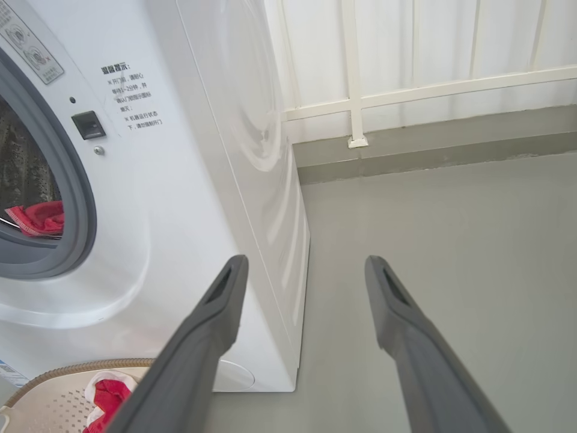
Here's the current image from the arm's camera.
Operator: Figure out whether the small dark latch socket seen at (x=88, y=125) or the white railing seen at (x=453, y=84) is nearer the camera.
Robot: the small dark latch socket
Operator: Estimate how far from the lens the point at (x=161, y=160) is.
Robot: about 0.252 m
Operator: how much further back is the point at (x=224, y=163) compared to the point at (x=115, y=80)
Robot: about 0.069 m
